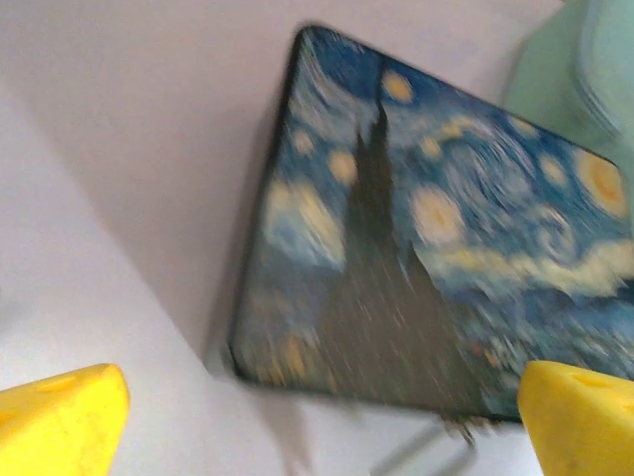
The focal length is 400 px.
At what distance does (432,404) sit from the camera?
161 mm

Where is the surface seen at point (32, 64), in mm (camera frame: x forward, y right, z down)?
(225, -164, -100)

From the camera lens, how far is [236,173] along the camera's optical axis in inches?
9.95

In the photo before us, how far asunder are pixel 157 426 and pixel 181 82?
206mm

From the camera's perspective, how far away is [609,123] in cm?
28.1

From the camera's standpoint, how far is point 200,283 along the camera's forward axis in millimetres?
224

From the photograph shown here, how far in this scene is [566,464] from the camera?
7.8cm

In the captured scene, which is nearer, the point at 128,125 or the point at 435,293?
the point at 435,293

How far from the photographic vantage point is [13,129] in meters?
0.211

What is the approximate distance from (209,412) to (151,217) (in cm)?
11.1

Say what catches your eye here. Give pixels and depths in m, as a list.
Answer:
- painted box [396,249]: 0.178 m

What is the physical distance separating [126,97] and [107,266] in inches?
4.18

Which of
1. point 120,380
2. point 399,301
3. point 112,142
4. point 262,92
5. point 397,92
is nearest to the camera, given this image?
point 120,380

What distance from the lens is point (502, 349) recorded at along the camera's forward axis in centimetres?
18.4

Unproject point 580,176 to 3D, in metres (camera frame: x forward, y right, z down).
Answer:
(0.246, 0.166, -0.039)

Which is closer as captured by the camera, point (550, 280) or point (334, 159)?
point (334, 159)

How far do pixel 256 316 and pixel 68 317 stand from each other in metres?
0.114

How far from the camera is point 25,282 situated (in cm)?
19.2
